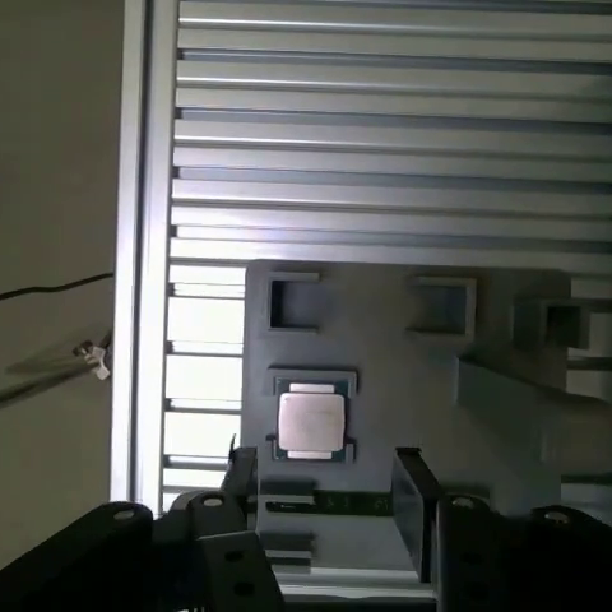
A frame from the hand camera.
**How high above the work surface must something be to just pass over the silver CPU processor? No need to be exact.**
2 centimeters

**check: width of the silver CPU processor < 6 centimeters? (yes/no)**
Yes

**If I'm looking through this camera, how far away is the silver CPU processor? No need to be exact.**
32 centimeters

